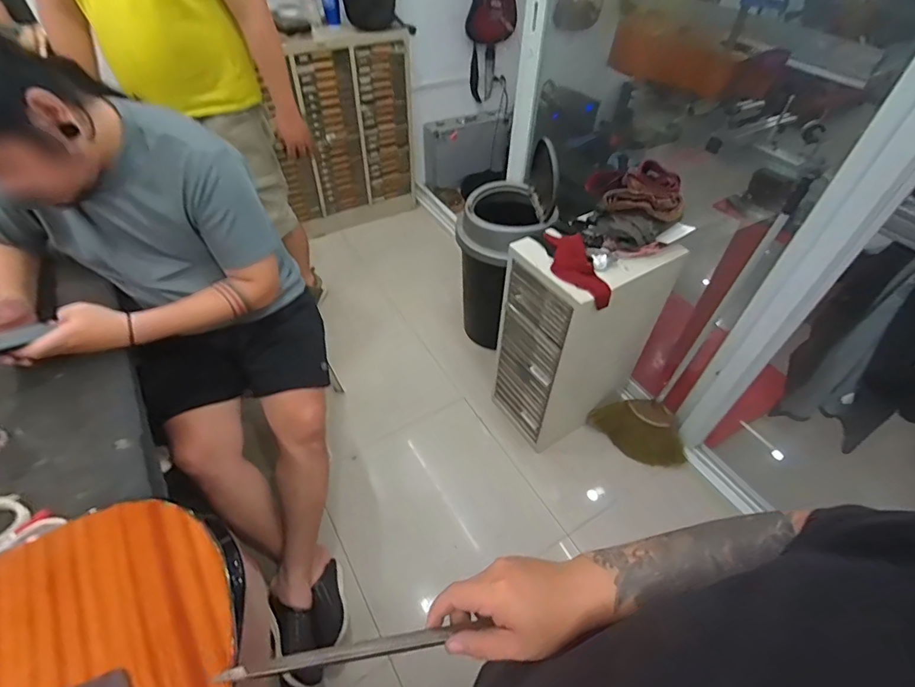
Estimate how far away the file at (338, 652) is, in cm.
36.0
